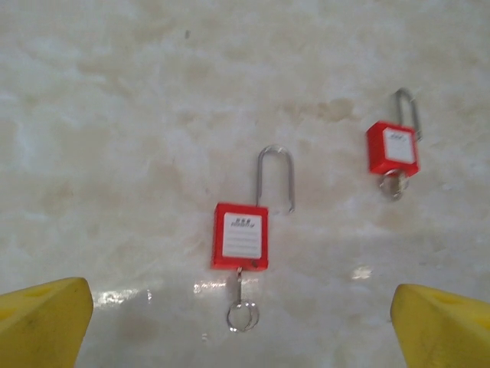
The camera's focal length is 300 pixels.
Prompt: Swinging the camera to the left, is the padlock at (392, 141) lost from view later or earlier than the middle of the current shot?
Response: Earlier

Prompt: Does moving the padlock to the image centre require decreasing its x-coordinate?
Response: Yes

